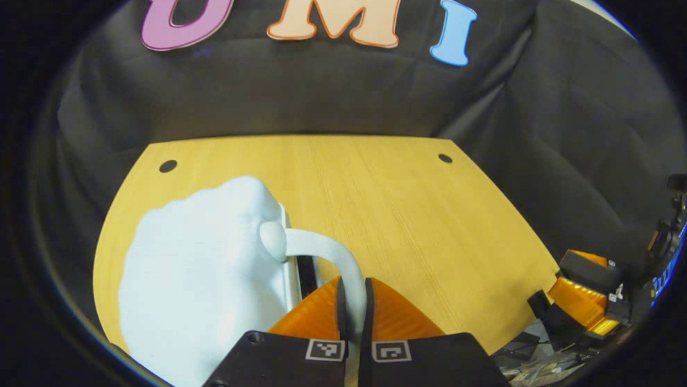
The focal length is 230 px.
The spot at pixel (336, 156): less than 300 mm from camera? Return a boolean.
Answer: false
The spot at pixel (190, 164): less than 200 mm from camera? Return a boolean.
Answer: false
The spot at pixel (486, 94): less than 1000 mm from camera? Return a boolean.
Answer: true
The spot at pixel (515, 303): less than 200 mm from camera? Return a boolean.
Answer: false
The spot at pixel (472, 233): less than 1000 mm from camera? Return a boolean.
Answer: true
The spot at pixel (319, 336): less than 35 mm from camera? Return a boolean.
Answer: false
